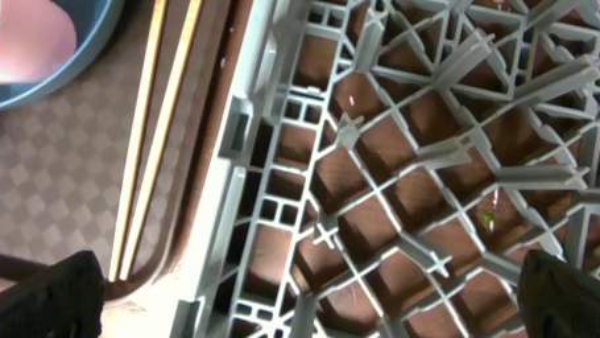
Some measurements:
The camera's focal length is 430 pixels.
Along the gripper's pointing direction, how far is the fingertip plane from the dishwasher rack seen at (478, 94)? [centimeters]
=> 19.0 centimetres or so.
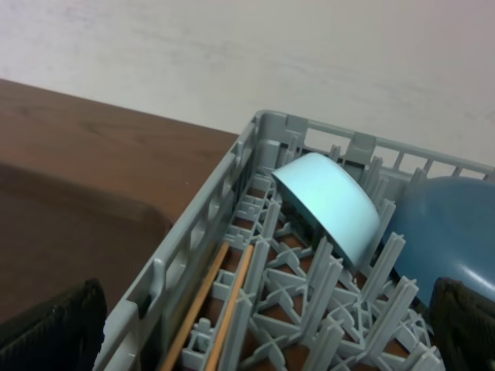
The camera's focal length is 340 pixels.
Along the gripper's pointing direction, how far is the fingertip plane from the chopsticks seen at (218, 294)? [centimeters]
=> 15.4 centimetres or so.
